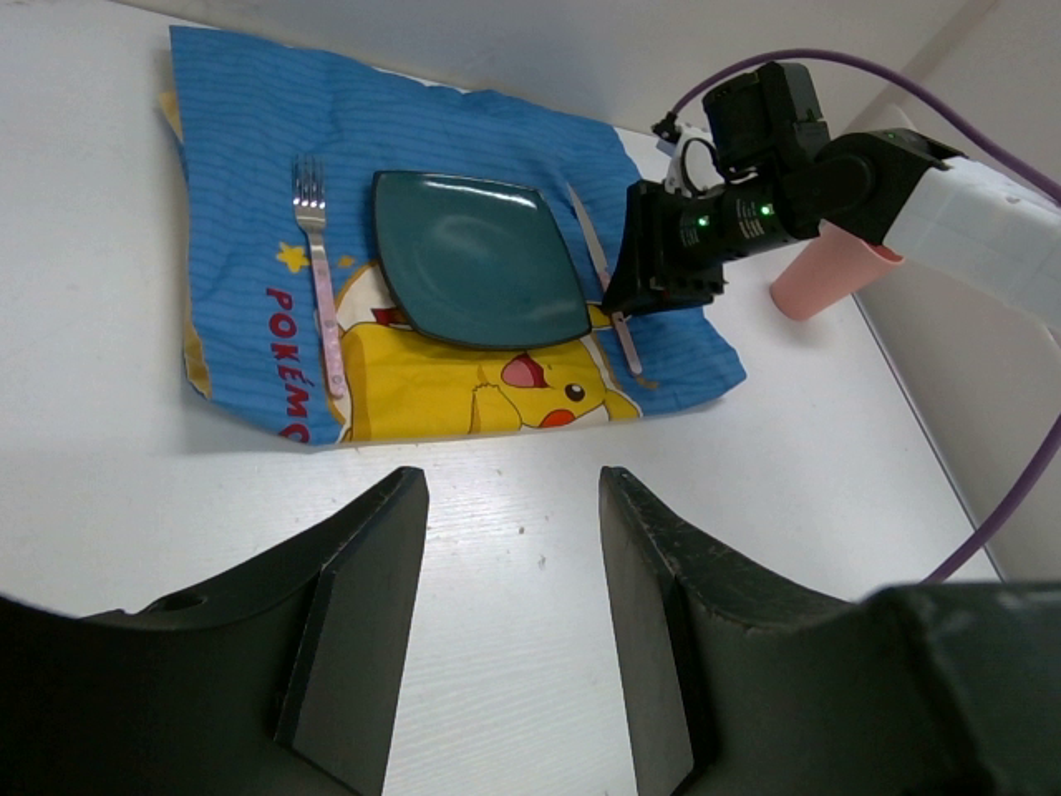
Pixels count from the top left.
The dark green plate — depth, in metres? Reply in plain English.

The z-distance from the camera to the dark green plate is 0.55m.

